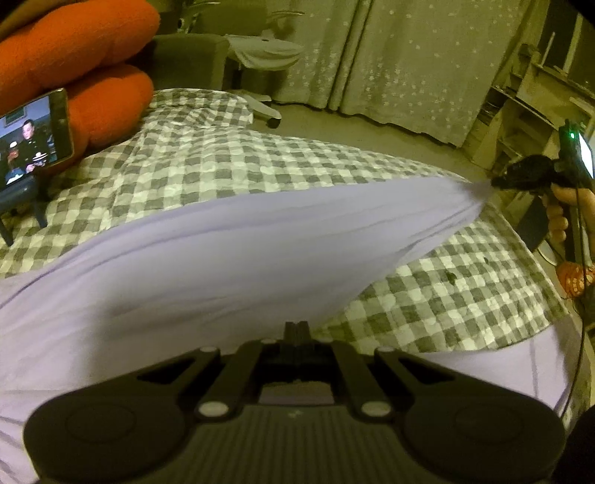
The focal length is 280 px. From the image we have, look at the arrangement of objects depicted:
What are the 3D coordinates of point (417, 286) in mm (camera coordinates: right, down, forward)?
(112, 22, 236)

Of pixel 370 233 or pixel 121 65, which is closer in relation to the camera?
pixel 370 233

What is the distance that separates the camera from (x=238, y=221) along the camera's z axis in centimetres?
22.9

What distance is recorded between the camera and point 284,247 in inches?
8.81

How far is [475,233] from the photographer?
32.2cm

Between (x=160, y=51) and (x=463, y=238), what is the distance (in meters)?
0.611

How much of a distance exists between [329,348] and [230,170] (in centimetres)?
23.0

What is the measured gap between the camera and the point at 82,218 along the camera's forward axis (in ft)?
0.709

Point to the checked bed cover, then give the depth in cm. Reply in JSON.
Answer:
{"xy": [208, 156], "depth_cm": 28.5}

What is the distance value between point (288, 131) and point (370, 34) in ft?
2.913

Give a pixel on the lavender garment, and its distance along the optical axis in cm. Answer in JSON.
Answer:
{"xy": [231, 253], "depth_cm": 20.7}

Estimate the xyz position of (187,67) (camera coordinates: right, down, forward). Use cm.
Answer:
(-21.1, -38.6, 42.3)

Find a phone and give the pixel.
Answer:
(35, 136)

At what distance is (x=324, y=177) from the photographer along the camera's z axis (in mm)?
319

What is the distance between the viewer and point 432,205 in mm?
327

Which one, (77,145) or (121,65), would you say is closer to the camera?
(77,145)

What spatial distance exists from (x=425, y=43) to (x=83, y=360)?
215.2 centimetres

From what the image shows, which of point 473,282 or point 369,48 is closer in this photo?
point 473,282

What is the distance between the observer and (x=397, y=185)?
0.338 meters

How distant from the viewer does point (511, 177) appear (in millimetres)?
300

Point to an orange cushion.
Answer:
[74, 41]
